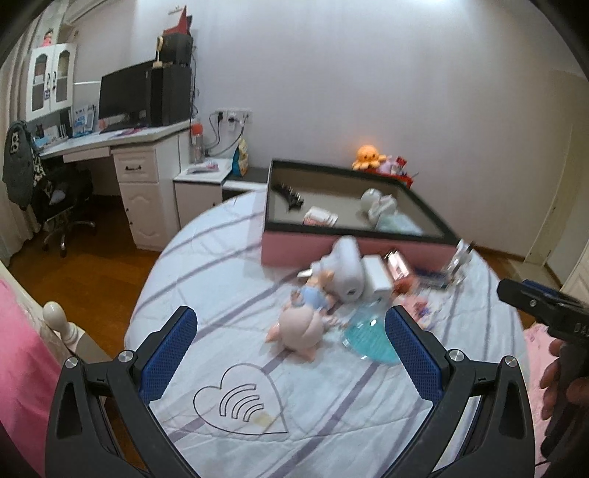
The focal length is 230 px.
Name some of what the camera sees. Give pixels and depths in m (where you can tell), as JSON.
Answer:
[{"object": "office chair", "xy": [55, 206]}, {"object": "white desk", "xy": [136, 147], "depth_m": 0.865}, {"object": "small doll", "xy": [313, 294], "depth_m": 0.203}, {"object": "pig plush", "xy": [298, 331], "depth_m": 0.174}]

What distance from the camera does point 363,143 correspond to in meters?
1.34

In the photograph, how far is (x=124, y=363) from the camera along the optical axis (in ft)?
0.18

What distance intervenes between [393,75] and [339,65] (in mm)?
356

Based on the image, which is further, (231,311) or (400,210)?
(400,210)

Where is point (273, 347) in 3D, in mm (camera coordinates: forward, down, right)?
(178, 90, -13)

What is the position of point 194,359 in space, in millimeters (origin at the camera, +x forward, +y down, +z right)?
(155, 96, -77)

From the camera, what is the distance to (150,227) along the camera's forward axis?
3.795ft

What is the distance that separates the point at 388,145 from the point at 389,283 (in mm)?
1432

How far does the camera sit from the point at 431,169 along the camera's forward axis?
1387 millimetres

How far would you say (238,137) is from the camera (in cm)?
133.0

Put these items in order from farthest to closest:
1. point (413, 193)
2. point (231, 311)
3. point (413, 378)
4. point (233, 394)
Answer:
point (413, 193) > point (231, 311) > point (233, 394) > point (413, 378)

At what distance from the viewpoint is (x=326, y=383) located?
0.15 m

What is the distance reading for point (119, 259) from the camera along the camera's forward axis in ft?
3.76

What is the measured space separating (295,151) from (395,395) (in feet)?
4.77

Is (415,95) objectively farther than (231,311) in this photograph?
Yes

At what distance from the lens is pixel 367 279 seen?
8.80 inches

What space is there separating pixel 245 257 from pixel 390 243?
6.94 inches
